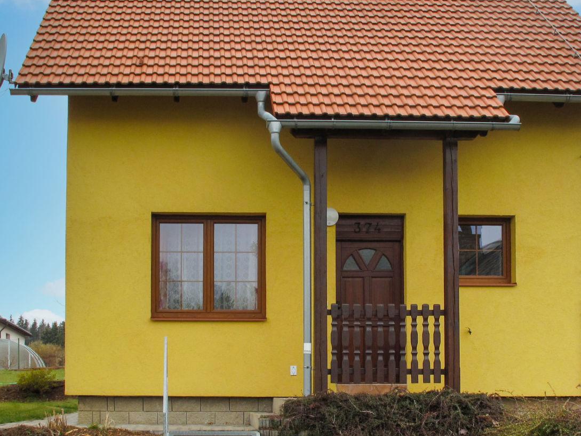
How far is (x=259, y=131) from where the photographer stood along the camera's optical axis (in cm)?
1249

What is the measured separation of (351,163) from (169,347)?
3444 mm

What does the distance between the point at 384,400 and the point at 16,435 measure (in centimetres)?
427

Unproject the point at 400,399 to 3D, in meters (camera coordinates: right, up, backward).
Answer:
(1.30, -2.14, -10.74)

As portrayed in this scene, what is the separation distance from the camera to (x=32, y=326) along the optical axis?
7885cm

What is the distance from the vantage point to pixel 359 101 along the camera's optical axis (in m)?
11.6

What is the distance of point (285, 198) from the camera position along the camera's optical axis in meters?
12.4

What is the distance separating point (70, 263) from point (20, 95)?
2.25 metres

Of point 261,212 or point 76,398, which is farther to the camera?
point 76,398

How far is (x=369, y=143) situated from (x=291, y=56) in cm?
164

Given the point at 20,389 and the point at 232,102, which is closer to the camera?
the point at 232,102

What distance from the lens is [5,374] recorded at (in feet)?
80.4

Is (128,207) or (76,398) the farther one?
(76,398)

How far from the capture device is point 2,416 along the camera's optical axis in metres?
12.9

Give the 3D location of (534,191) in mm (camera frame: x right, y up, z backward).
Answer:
(3375, 365, -12559)

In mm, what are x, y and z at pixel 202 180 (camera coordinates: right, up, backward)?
(-1165, 497, -12404)

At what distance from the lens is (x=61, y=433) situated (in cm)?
1092

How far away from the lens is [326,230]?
38.6ft

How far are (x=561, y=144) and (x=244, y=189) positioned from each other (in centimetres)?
444

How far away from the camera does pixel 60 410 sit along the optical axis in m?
14.0

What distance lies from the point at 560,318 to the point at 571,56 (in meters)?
3.80
